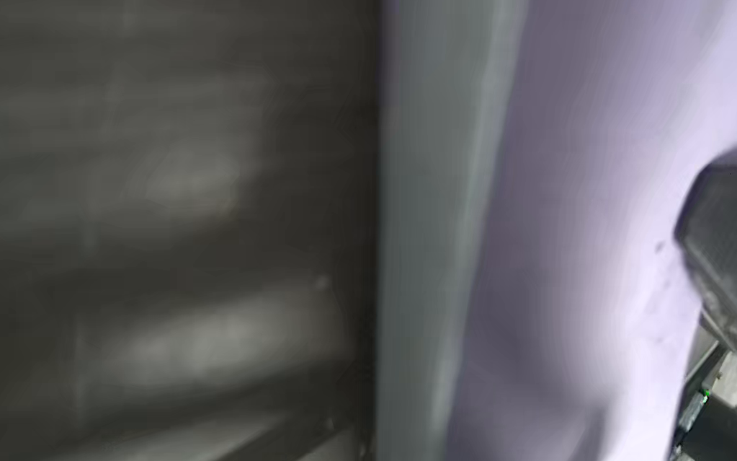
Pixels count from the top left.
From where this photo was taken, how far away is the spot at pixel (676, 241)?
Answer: approx. 74 mm
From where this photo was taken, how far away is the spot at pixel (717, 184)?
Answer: approx. 65 mm
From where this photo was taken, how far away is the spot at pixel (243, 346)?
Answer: approx. 83 mm
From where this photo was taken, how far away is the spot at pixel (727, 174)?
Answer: approx. 66 mm
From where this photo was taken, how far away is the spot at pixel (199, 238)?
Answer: approx. 71 mm
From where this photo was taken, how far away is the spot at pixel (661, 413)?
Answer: approx. 110 mm
